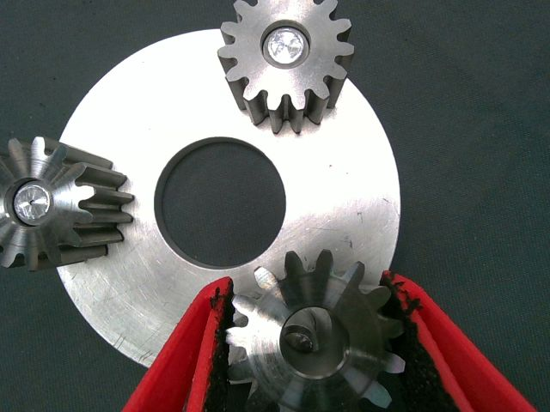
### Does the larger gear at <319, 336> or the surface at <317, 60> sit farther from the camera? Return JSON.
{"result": "surface at <317, 60>"}

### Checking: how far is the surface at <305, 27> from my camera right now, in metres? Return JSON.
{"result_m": 0.106}

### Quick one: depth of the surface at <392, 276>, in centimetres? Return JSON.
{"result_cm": 9.2}

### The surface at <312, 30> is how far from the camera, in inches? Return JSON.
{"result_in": 4.2}

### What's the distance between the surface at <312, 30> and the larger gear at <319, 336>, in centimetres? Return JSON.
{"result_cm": 9.2}

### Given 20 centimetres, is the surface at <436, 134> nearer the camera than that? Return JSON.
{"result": true}

